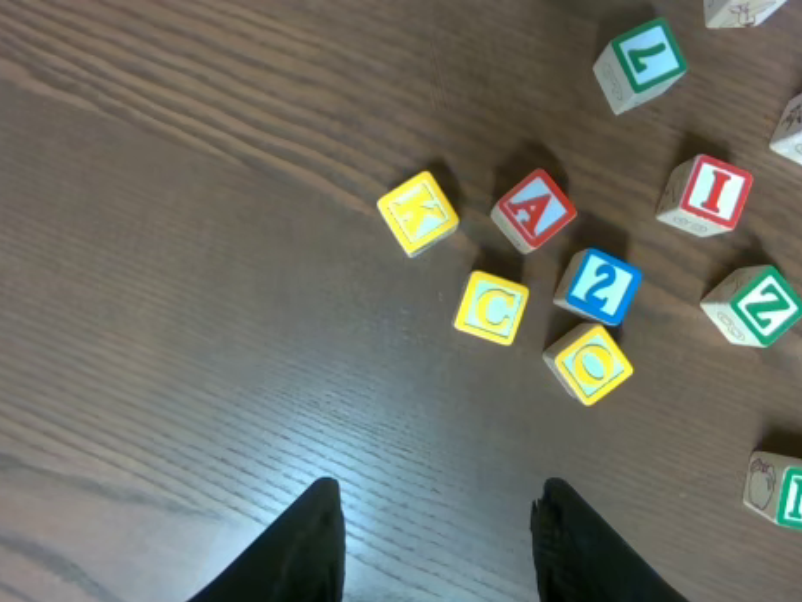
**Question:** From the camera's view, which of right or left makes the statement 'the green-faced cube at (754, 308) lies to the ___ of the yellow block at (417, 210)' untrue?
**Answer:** Left

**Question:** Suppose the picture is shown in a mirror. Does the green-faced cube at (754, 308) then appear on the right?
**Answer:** No

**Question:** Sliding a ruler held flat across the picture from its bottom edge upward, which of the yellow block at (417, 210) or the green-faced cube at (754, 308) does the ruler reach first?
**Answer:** The green-faced cube

